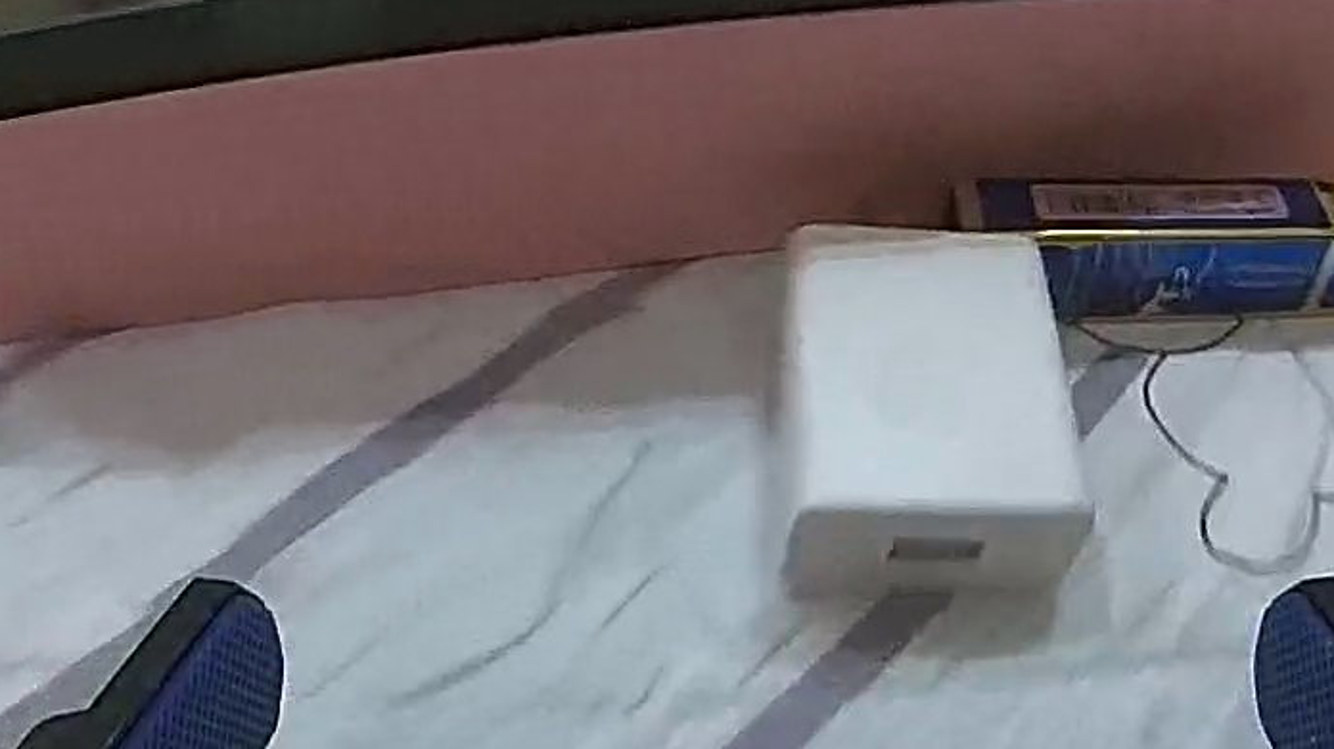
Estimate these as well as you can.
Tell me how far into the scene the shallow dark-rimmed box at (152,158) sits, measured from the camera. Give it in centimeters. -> 15.7 centimeters
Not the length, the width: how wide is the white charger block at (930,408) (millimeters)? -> 39 millimeters
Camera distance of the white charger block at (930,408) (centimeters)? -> 15.4 centimeters
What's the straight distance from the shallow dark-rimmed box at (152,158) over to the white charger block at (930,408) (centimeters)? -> 11.7 centimeters
